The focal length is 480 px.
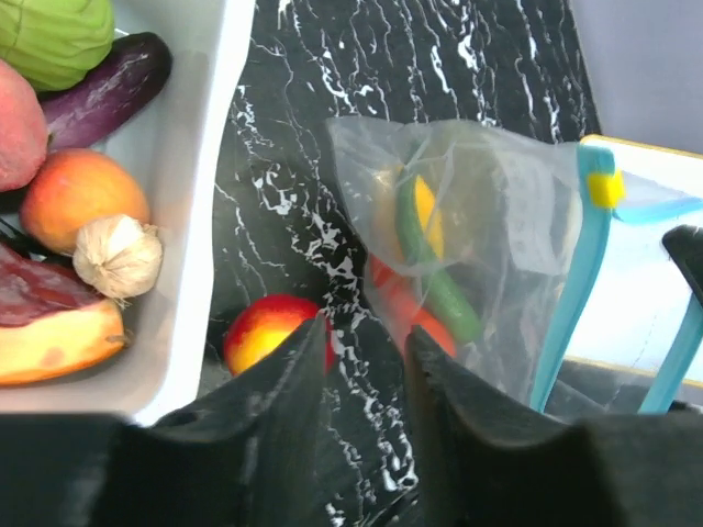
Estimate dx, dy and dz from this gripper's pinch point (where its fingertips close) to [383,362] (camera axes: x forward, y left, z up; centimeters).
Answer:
(32.7, -2.9, -8.0)

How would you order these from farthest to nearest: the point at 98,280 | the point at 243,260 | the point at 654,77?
the point at 654,77 > the point at 243,260 > the point at 98,280

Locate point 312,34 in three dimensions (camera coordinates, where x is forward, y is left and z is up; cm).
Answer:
(44.7, 3.6, 21.5)

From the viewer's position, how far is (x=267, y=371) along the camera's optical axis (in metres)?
0.098

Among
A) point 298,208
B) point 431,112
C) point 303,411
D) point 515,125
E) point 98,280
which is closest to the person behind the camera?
point 303,411

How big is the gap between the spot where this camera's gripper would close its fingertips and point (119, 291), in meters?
0.181

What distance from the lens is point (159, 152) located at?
0.345m

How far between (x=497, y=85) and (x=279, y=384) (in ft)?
1.888

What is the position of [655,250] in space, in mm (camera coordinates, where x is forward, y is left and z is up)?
(246, -162, 7)

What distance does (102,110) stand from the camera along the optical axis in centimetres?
31.9

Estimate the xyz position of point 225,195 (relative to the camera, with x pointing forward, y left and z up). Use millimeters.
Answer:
(401, 104, 56)

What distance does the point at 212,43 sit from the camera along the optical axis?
262 millimetres

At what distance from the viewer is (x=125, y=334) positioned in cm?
29.4

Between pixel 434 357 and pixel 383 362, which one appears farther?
pixel 383 362

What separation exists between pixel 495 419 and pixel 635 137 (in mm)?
775

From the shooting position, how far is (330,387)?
44.4 centimetres

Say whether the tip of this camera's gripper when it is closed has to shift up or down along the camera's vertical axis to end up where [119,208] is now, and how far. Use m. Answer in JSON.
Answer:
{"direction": "up", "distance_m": 0.054}

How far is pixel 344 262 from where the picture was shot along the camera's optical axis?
456mm

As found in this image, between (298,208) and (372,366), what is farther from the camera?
(372,366)

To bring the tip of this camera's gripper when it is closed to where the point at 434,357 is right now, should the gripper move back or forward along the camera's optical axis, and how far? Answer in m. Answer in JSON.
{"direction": "back", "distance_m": 0.046}

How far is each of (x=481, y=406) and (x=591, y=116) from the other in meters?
0.725

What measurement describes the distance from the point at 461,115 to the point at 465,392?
509 millimetres

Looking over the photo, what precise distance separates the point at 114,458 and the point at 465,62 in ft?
1.942

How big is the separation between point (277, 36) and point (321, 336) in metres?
0.377

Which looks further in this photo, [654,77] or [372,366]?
[654,77]

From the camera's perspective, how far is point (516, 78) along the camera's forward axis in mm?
596

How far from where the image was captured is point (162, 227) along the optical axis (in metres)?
0.292
